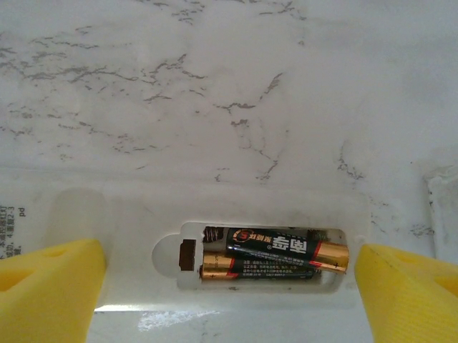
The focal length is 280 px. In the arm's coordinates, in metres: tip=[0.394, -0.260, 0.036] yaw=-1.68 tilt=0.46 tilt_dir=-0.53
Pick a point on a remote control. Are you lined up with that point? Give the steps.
Remote control: pixel (129, 244)
Going straight down, the gripper lands at: (228, 252)
Offset right in the image ≈ -0.034 m
Offset up in the image ≈ 0.004 m
Image right, in the arm's axes = (cos(yaw), sin(yaw)) = (cos(-1.68), sin(-1.68)) = (-0.109, -0.994)
Image up, in the arm's axes = (-sin(yaw), cos(yaw)) = (0.994, -0.109)
Move = offset right × image right + offset up × image up = -0.034 × (-0.109, -0.994) + 0.004 × (0.994, -0.109) = (0.008, 0.033) m
Target = tip + move = (0.394, -0.260) + (0.008, 0.033) = (0.402, -0.227) m
Length of the move = √(0.008² + 0.033²) = 0.034 m
Lined up (within 0.02 m)? 0.034 ≥ 0.02, so no
